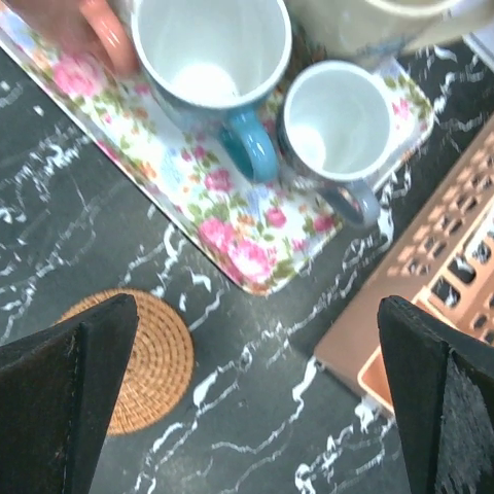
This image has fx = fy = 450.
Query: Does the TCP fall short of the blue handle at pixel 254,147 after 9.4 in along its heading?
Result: no
